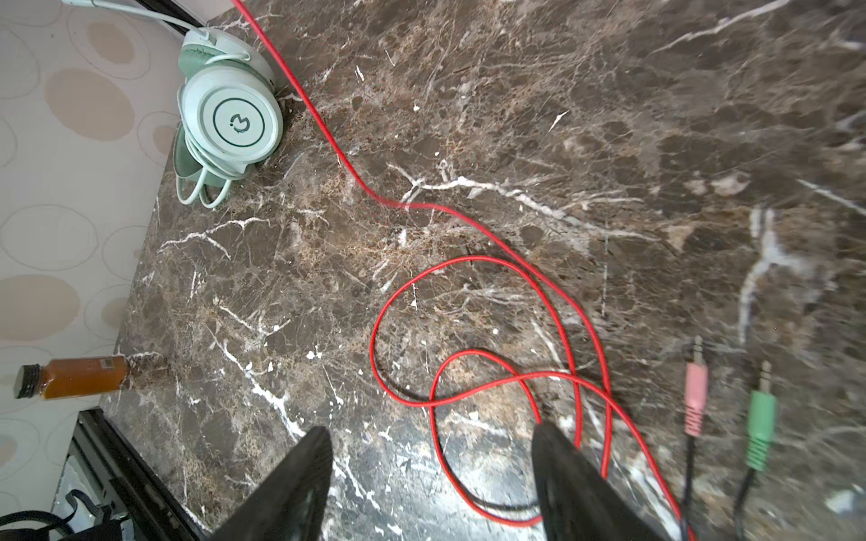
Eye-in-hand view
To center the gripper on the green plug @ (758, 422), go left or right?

Going by the photo, right.

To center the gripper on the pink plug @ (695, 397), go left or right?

Going by the photo, right.

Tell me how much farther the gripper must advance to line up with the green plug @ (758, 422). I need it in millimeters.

Still 37 mm.

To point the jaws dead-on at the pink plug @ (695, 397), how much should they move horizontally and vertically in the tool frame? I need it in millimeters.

Move 142 mm right and 44 mm down.

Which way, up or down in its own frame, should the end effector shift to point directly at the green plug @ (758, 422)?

It's down in the gripper's frame.

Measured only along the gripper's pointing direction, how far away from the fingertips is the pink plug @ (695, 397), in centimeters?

Approximately 5.2 cm.

